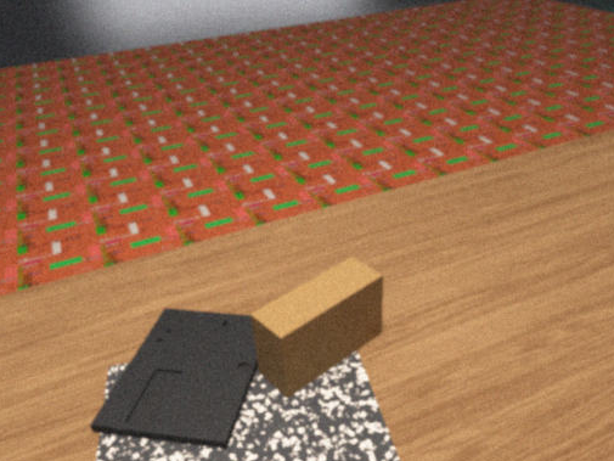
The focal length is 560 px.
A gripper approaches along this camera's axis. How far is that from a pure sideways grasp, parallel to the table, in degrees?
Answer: 32 deg
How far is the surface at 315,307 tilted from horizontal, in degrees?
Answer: 1 deg
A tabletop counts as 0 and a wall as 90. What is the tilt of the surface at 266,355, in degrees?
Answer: 90 deg
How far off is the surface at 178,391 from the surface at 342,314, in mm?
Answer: 213 mm
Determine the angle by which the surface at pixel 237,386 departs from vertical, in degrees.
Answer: 90 deg
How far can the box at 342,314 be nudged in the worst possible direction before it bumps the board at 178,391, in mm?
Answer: 5 mm
